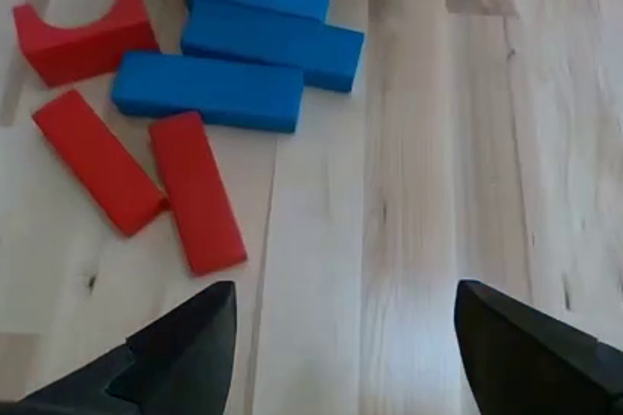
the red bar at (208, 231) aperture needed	25 mm
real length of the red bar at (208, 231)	77 mm
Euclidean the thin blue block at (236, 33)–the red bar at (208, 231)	105 mm
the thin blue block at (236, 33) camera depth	247 mm
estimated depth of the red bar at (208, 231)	213 mm
